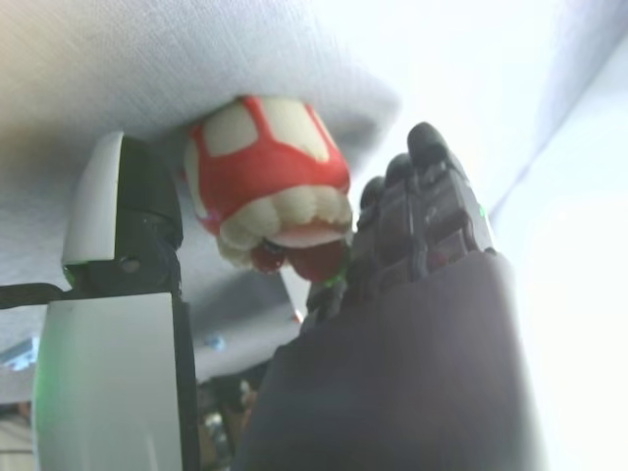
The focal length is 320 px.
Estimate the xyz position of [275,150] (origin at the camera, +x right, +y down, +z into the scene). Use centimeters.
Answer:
(-2.1, -3.4, 11.0)

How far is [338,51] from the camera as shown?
0.388 ft

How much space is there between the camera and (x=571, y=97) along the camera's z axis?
0.232 meters

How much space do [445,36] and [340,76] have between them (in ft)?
0.160

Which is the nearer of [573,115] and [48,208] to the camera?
[48,208]

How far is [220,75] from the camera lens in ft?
0.353

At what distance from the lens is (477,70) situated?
0.161 meters

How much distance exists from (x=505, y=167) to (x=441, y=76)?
178mm

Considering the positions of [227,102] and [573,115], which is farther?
[573,115]

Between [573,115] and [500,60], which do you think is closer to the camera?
[500,60]

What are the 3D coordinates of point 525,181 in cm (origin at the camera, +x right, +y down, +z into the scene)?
(20.0, -7.3, 34.0)

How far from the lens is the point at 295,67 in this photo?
117 millimetres

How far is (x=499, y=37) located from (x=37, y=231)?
0.732ft

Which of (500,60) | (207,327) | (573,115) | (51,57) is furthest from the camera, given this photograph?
(207,327)

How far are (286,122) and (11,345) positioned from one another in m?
0.262

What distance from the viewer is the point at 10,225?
0.416 feet

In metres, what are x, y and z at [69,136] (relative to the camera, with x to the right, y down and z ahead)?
(-0.088, -0.038, 0.105)

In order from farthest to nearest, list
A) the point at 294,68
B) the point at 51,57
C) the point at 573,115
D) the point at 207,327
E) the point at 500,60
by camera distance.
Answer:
the point at 207,327
the point at 573,115
the point at 500,60
the point at 294,68
the point at 51,57

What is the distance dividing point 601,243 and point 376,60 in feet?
0.938

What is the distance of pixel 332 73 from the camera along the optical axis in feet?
0.411

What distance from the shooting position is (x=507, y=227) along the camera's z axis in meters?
0.412

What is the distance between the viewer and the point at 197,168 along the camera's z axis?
4.50 inches

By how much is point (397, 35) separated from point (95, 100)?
0.351 ft
